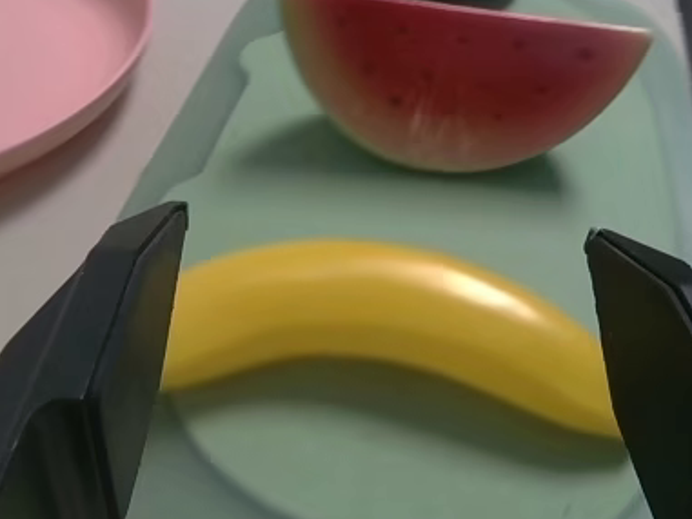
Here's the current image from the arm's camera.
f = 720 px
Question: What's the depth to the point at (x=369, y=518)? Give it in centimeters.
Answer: 19.6 centimeters

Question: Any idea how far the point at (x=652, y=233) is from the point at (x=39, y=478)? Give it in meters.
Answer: 0.233 meters

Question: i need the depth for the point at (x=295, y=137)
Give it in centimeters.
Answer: 28.8 centimeters

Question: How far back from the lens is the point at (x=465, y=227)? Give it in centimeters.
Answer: 26.2 centimeters

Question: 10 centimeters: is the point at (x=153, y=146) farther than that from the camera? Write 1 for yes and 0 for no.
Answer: 1

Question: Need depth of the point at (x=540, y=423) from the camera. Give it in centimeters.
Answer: 21.1 centimeters

